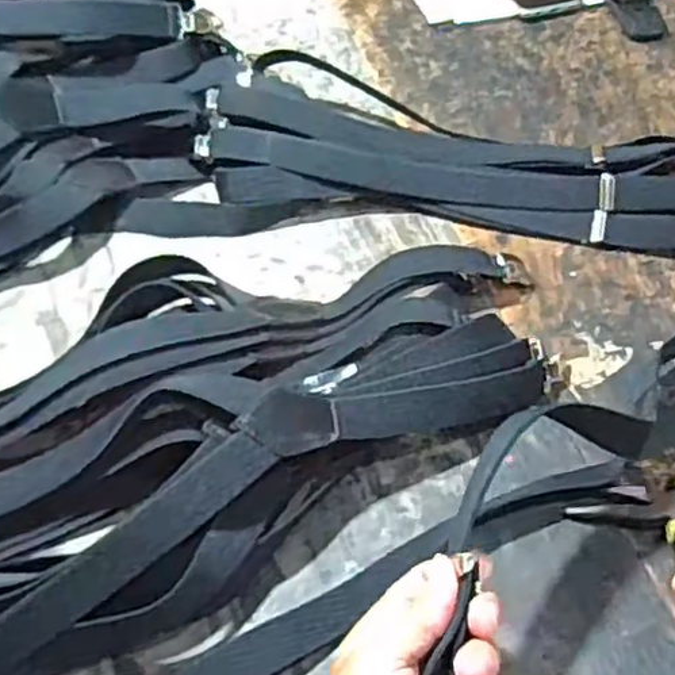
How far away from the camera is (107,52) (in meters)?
0.677

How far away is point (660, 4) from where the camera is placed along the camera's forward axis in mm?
829

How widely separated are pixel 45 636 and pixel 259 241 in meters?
0.317

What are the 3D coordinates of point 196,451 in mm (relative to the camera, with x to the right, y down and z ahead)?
(-71, 60, 455)

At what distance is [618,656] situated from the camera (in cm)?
41.3

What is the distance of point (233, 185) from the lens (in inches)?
24.78

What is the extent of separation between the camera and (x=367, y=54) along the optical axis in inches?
31.20

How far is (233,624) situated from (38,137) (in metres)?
0.382

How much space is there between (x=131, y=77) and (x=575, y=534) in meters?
0.481

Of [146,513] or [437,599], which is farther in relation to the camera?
[146,513]

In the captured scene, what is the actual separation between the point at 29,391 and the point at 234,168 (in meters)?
0.214

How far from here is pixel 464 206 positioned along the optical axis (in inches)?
25.21

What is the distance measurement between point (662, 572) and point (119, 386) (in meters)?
0.337

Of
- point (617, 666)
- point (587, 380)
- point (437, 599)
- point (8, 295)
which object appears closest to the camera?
point (437, 599)

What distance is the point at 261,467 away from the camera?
0.449 m

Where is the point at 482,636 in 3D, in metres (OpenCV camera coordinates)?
(0.063, 0.128, 0.351)

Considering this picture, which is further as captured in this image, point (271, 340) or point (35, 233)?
point (35, 233)

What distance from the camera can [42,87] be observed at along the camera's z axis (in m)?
0.631

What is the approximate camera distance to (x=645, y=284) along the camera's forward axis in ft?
1.905

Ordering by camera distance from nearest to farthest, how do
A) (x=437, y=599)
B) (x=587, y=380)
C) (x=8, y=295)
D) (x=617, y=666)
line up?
(x=437, y=599) → (x=617, y=666) → (x=587, y=380) → (x=8, y=295)

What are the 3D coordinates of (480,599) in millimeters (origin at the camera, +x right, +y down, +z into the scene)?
(64, 115, 359)

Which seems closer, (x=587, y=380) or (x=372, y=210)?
(x=587, y=380)

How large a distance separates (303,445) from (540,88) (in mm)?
465
